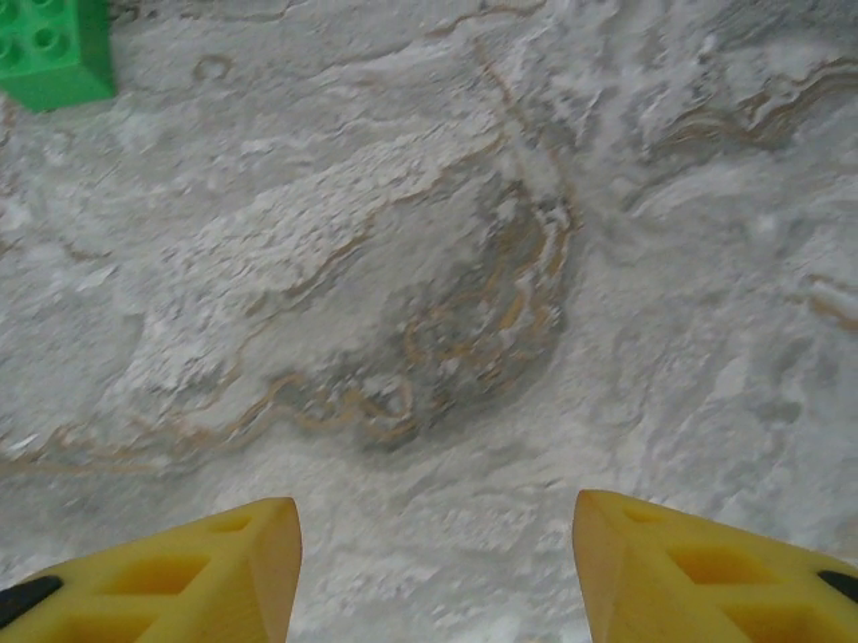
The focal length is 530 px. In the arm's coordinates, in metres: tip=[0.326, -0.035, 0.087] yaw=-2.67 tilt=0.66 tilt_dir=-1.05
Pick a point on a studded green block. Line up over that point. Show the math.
Studded green block: at (51, 51)
Spot straight below the gripper: (445, 484)
Offset right in the image: about -0.125 m
Offset up in the image: about 0.140 m
Image right, in the arm's axes = (cos(yaw), sin(yaw)) = (cos(-2.67), sin(-2.67)) = (-0.891, -0.454)
Image up, in the arm's axes = (-sin(yaw), cos(yaw)) = (0.454, -0.891)
Move = offset right * image right + offset up * image up = -0.125 * (-0.891, -0.454) + 0.140 * (0.454, -0.891) = (0.175, -0.068) m
New position = tip + move = (0.326, -0.035) + (0.175, -0.068) = (0.501, -0.103) m
Length of the move = sqrt(0.175^2 + (-0.068)^2) = 0.188 m
Already lined up (within 0.02 m)? 0.188 >= 0.02, so no
